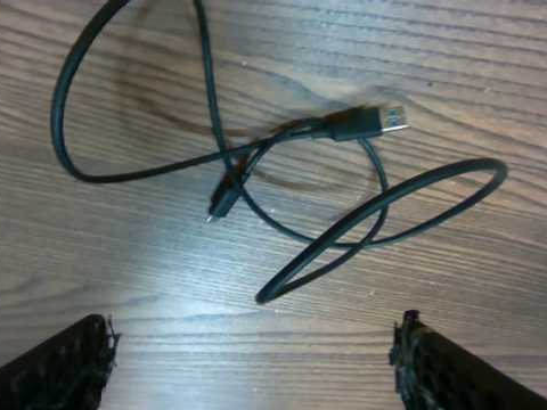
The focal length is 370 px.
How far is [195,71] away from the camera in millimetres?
191

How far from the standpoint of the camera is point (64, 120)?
0.195 metres

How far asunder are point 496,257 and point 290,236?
14.6 centimetres

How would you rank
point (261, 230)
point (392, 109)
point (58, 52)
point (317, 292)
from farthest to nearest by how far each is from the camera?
point (317, 292)
point (261, 230)
point (392, 109)
point (58, 52)

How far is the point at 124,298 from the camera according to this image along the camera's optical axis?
0.250m

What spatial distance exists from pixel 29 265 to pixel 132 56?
153mm

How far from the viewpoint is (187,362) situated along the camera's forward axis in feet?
0.920

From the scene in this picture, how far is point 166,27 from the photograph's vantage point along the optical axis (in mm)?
181

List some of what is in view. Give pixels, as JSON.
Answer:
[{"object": "loose black cable", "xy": [234, 160]}]

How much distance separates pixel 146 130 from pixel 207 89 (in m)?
0.042

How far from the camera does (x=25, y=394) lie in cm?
6.1

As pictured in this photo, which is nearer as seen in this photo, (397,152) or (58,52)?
(58,52)

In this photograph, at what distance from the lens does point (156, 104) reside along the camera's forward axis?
0.645 feet

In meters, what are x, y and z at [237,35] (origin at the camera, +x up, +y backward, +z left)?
(0.085, -0.186, 0.018)

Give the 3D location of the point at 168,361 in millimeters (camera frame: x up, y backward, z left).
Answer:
(-120, -278, 81)

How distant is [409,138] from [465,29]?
2.40 inches

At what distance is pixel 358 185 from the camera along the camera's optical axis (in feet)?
0.746

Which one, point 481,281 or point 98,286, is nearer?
point 98,286
